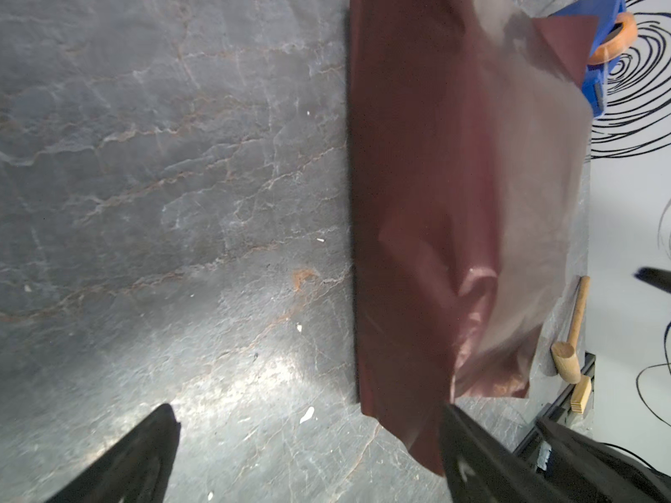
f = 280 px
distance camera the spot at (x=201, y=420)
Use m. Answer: About 0.136 m.
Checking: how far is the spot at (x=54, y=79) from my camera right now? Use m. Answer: About 0.097 m.
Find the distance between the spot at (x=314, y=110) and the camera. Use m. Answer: About 0.172 m.
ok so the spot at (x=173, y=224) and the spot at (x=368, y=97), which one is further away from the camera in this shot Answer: The spot at (x=368, y=97).
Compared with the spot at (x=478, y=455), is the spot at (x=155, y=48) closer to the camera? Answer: No.
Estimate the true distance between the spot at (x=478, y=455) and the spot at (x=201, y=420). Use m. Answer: About 0.124 m.
